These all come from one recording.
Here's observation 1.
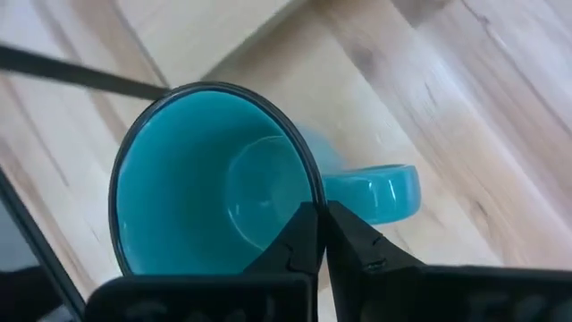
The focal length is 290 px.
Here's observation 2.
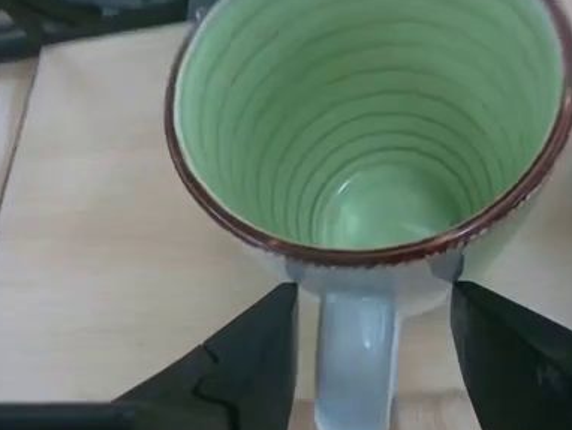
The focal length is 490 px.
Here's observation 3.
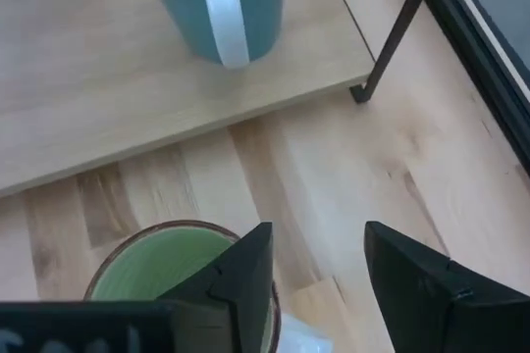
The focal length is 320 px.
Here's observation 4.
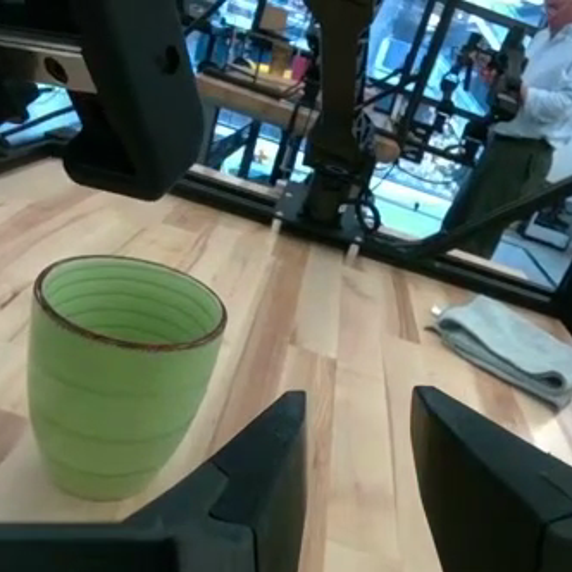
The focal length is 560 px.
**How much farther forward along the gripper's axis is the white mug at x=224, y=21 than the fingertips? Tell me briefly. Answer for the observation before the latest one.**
Roughly 0.065 m ahead of the tips.

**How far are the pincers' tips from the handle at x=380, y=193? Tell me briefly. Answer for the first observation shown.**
My estimate: 0.027 m.

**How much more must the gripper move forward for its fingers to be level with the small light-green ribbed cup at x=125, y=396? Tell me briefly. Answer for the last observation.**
Something like 0.116 m.

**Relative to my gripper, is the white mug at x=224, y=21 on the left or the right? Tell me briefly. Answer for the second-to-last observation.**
I'd say left.

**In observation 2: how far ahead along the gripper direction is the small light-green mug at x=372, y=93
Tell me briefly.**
About 0.050 m, forward only.

